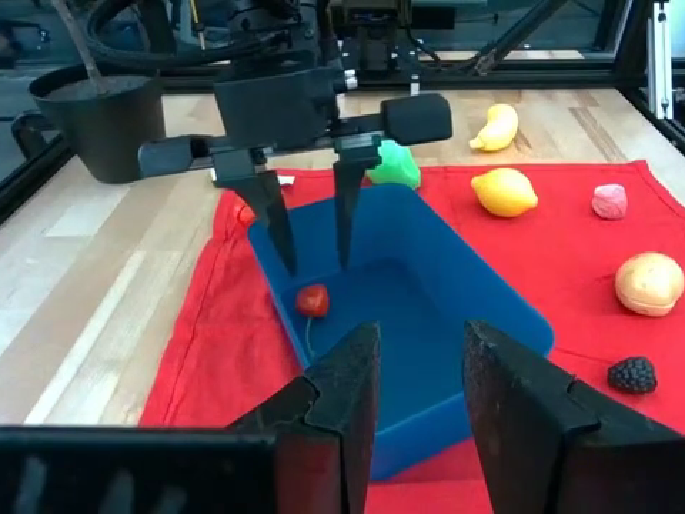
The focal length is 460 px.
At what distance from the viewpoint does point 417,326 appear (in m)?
0.32

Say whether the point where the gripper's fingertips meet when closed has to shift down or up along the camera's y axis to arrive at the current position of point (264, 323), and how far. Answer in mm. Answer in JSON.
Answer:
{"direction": "down", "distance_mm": 27}

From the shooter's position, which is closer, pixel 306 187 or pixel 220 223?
pixel 220 223

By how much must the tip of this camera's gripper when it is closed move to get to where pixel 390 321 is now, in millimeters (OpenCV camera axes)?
(16, 26, 219)

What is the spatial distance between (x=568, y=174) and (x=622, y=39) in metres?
0.30

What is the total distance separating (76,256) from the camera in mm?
415

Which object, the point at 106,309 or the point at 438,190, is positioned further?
the point at 438,190

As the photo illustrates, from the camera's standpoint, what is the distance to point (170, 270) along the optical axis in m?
0.39

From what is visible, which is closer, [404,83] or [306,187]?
[306,187]

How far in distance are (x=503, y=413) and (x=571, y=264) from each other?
1.061 feet

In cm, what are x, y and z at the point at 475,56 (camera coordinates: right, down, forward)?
(19.0, -28.4, 64.3)

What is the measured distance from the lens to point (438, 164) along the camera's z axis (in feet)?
1.64

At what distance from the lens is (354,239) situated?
1.197 ft

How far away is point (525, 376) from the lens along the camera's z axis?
7.2 cm

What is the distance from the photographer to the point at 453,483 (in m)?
0.23

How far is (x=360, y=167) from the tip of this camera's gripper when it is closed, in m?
0.19

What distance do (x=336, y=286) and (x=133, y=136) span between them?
0.28 meters

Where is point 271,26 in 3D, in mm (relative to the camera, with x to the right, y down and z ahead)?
(-37, -123, 251)

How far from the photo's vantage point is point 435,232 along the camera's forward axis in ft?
1.06

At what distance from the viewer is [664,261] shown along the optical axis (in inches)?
11.90

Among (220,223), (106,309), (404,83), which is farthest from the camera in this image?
(404,83)

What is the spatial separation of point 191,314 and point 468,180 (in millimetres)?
293

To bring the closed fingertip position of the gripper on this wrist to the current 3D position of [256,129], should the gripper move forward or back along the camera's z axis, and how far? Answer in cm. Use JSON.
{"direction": "forward", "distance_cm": 14.0}

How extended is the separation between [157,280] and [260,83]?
214 mm

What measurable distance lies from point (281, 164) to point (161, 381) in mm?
287

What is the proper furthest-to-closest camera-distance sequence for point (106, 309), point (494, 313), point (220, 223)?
point (220, 223) → point (106, 309) → point (494, 313)

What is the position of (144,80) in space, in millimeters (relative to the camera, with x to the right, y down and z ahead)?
(-207, -185, 501)
